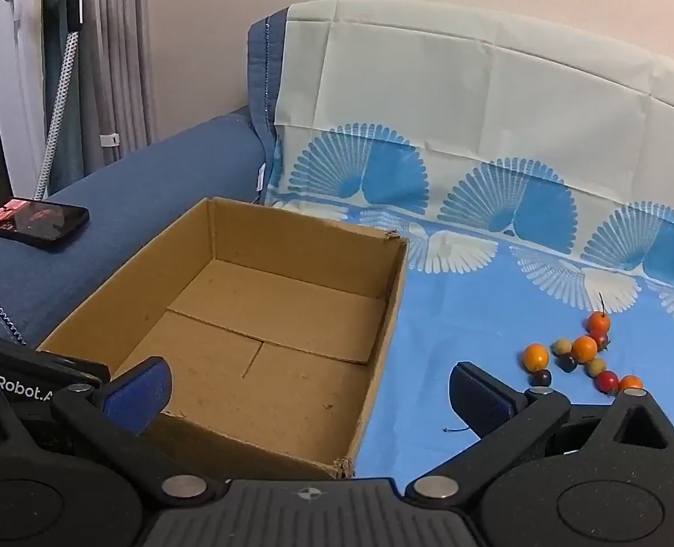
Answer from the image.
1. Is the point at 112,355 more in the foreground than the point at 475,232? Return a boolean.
true
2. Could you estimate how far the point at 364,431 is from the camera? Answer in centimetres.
28.8 centimetres
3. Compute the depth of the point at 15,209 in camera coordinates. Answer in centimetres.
41.4 centimetres
